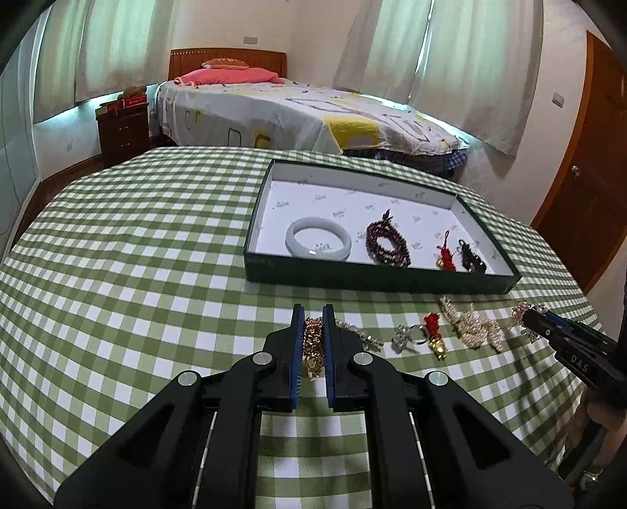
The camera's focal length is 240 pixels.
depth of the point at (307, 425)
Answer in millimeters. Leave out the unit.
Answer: 124
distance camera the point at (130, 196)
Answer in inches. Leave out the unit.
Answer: 10.8
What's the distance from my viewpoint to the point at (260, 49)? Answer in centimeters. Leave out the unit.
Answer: 190.0
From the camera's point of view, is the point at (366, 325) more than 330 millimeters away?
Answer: no
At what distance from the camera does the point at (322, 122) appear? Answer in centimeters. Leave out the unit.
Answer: 51.0
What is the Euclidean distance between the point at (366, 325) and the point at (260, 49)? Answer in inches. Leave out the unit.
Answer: 115.2
